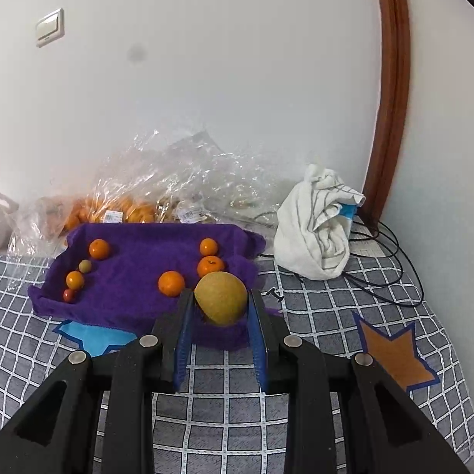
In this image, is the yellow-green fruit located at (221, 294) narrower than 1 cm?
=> no
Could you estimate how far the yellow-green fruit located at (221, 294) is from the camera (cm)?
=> 10.8 cm
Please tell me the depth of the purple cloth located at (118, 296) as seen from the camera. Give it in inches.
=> 13.7 in
